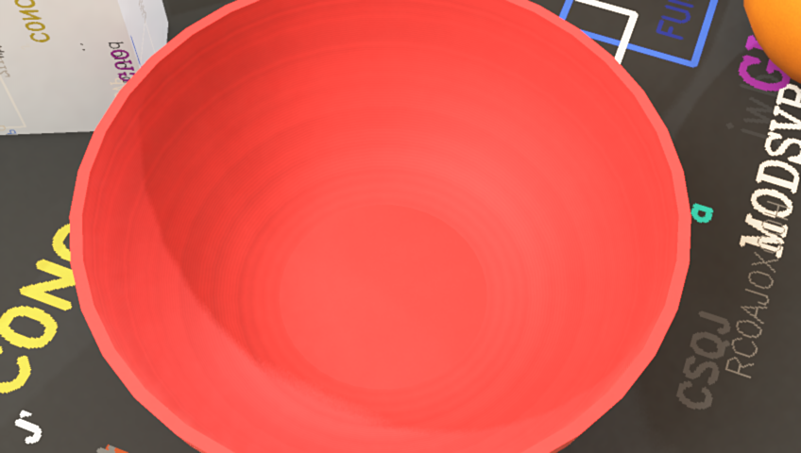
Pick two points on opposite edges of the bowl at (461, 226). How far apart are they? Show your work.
True size ≈ 15.1 cm
Endpoints: (70, 226), (690, 226)
Size in the image = 690 - 70 = 620 px
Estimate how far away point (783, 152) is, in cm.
33.8
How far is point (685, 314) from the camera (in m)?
0.308
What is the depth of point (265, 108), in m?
0.315
